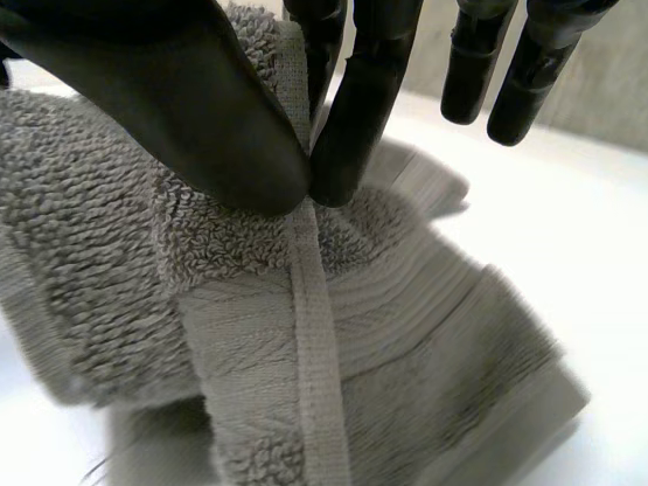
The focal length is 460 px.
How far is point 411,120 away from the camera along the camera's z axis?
2.230ft

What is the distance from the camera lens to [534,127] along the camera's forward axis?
65.4 cm

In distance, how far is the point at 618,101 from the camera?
0.60m

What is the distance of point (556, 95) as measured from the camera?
650mm

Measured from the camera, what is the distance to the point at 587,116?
63.3 centimetres

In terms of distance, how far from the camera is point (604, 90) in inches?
24.00

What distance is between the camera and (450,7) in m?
0.71

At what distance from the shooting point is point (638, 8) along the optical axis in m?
0.56

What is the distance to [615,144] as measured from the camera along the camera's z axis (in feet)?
2.04
